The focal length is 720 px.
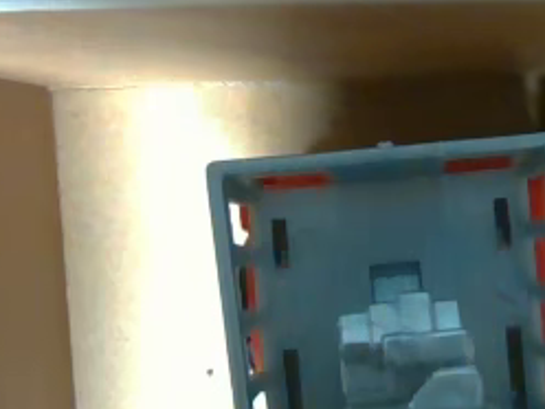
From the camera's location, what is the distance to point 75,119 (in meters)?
0.175

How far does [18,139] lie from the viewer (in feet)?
0.533

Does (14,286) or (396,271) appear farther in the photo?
(14,286)

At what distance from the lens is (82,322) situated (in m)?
0.179

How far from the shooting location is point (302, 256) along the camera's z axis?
0.303 feet

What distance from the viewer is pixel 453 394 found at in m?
0.085

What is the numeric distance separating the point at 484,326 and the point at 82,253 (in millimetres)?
113

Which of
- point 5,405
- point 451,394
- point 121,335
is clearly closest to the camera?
point 451,394

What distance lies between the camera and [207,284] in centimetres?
17.1

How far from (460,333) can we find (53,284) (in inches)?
4.45

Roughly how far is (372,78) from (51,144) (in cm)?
7.4

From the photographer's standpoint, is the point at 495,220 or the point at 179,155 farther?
the point at 179,155

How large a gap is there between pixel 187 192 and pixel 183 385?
0.150 feet

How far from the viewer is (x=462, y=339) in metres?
0.086

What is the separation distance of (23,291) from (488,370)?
109mm

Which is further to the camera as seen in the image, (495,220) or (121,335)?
(121,335)

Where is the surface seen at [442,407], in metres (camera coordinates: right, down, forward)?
(0.021, 0.025, 0.085)

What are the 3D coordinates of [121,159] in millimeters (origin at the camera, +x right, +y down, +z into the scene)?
(-33, -10, 174)

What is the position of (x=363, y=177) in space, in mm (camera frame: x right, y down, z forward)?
(12, -3, 90)

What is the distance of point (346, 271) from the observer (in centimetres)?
9.2

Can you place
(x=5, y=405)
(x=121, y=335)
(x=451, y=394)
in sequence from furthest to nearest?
(x=121, y=335) → (x=5, y=405) → (x=451, y=394)

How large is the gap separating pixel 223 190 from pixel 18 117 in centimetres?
8.9

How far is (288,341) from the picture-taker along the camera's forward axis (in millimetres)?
93
